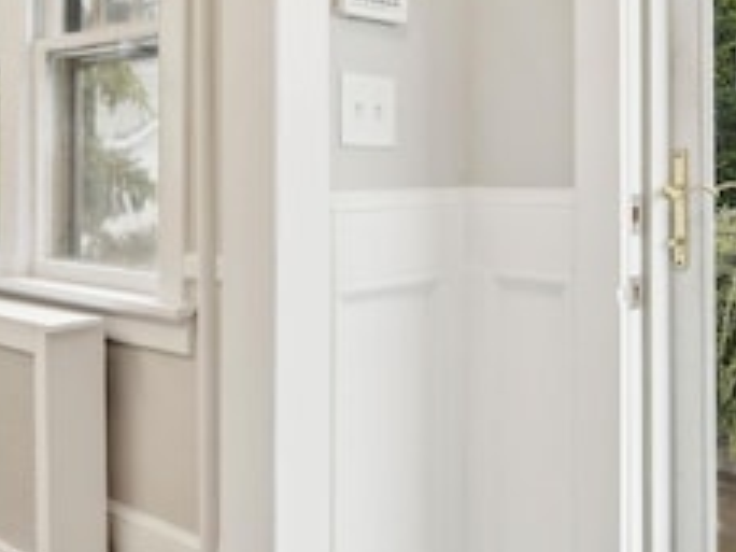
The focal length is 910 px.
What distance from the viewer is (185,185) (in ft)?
8.47

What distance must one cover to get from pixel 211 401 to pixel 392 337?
0.80 m

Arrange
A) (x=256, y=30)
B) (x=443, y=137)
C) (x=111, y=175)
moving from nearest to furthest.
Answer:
1. (x=256, y=30)
2. (x=443, y=137)
3. (x=111, y=175)

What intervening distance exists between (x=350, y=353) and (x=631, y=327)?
1.67 ft

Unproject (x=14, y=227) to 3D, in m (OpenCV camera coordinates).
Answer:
(-1.14, -0.18, 3.30)

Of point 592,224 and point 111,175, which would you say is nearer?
point 592,224

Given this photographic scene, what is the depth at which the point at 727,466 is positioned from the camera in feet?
5.60

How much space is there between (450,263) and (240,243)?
45 centimetres

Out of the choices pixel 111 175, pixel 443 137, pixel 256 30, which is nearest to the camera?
pixel 256 30

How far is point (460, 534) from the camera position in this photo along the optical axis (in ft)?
6.24

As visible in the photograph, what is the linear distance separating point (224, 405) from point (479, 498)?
0.57 meters

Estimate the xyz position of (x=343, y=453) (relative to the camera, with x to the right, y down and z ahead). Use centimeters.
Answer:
(-3, 31, 169)

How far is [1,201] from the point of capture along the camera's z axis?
334 centimetres

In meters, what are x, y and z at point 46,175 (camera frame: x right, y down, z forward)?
(-1.04, -0.35, 3.28)

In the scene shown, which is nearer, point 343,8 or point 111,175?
point 343,8

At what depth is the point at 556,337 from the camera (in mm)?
1719

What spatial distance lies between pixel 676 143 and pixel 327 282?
69cm

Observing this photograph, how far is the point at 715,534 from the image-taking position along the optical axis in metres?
1.71

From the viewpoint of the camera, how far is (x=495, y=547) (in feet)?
6.13

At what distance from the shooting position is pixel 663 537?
171 cm

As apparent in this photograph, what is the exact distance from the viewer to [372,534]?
1.75m

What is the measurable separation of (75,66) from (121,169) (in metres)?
0.43

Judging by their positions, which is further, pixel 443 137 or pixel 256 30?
pixel 443 137
